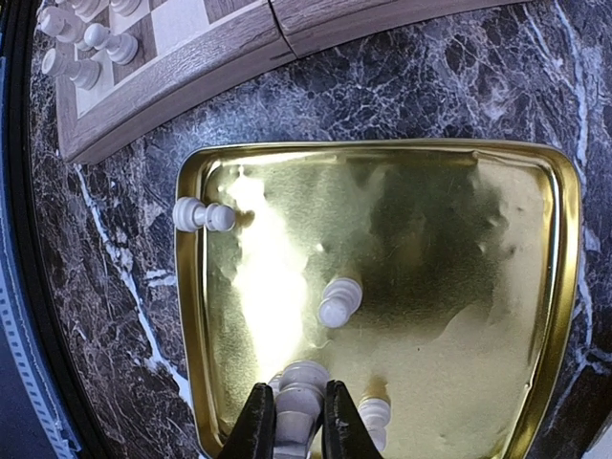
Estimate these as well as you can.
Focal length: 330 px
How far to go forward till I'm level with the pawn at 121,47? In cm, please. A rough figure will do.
It's 9 cm.
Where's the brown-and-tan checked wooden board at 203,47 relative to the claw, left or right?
Left.
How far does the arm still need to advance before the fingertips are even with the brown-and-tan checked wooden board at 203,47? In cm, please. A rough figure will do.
I'd say 8 cm.
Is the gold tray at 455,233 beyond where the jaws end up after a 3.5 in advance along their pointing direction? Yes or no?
No
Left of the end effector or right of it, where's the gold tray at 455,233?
Easy: right.
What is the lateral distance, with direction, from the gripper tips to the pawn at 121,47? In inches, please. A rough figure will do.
Roughly 3 in left.
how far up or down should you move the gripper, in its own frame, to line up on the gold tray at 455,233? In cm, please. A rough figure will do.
Move the gripper 3 cm up.
